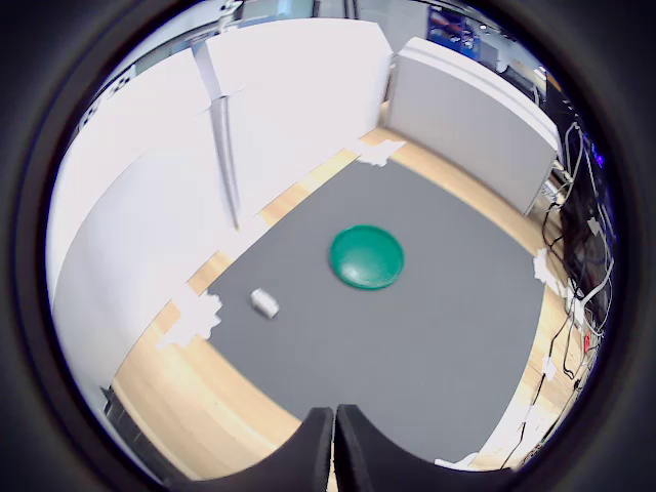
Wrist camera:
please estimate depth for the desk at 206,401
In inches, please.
8.9
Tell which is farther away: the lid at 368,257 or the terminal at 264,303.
lid
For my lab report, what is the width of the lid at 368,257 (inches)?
3.4
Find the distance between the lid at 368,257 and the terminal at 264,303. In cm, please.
12.8
